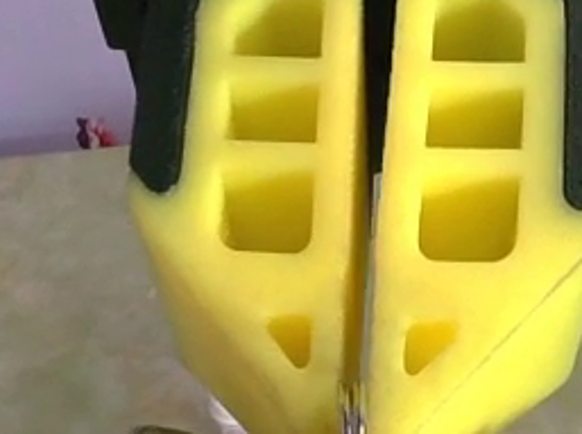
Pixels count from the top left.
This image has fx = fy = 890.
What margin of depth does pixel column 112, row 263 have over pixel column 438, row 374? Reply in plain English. Depth difference is 53.8 cm.
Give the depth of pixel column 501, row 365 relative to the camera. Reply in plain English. Roughly 9.2 cm from the viewpoint.
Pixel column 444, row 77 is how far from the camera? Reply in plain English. Looks like 10.0 cm.
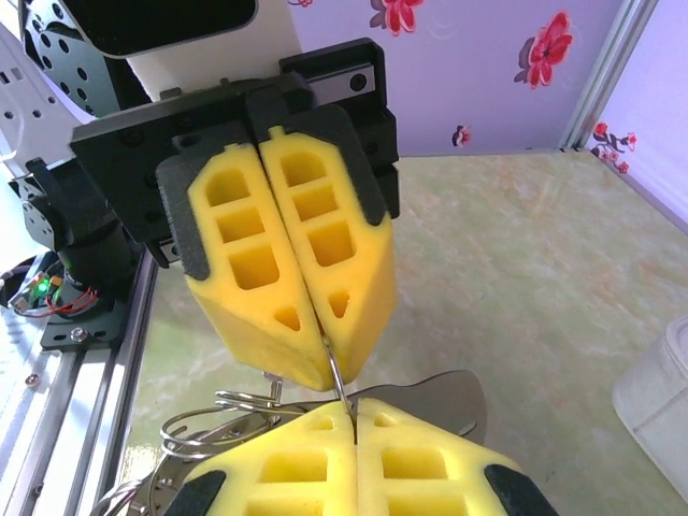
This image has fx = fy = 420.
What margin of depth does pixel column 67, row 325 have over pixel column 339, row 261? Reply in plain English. Depth difference is 28.9 cm.
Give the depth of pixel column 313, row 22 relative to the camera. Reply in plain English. Roughly 61.2 cm from the viewpoint.
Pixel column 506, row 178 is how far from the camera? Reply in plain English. Looks like 66.2 cm.
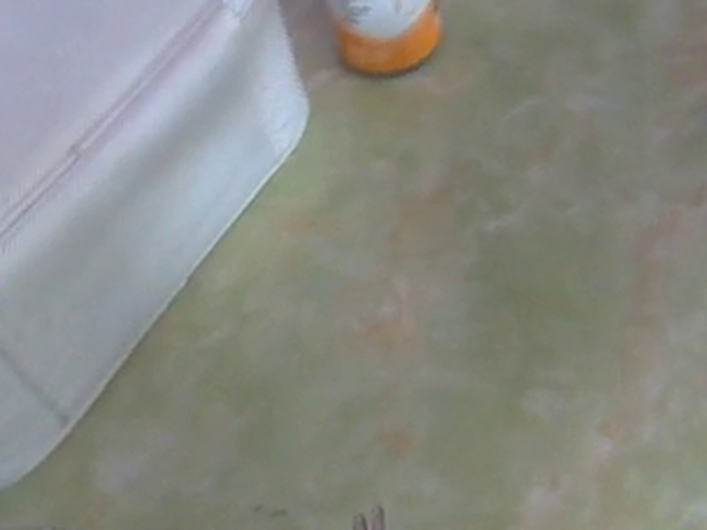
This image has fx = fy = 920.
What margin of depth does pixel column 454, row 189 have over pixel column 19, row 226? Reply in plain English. Depth difference is 9.3 cm.
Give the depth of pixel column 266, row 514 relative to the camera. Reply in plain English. Roughly 32.5 cm from the viewpoint.
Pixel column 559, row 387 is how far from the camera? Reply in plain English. Looks like 33.8 cm.
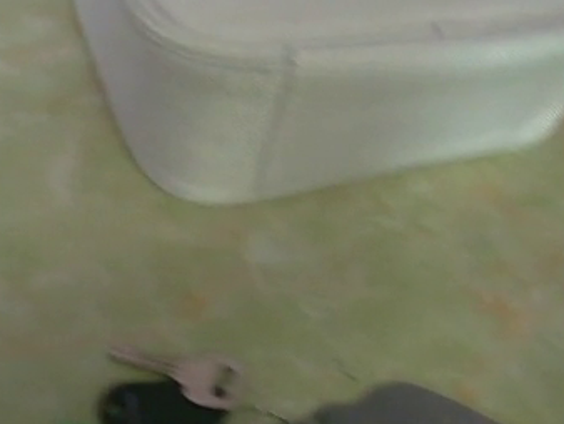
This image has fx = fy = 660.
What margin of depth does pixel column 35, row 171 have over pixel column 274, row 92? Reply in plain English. Depth difference is 4.3 cm.
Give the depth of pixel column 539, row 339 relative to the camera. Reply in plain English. Roughly 30.3 cm from the viewpoint.
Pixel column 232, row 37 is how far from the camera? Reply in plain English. Looks like 24.2 cm.
